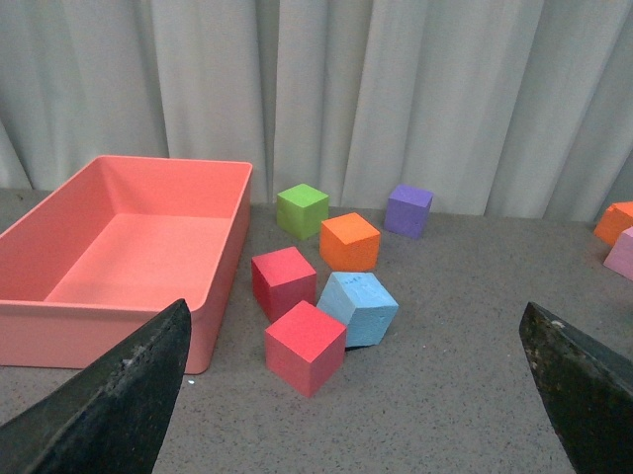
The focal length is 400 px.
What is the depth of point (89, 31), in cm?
56.4
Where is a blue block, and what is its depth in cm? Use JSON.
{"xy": [354, 298], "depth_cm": 41.6}
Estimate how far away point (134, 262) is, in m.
0.56
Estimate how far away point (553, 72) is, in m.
0.60
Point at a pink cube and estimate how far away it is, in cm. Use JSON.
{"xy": [304, 341], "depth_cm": 37.8}
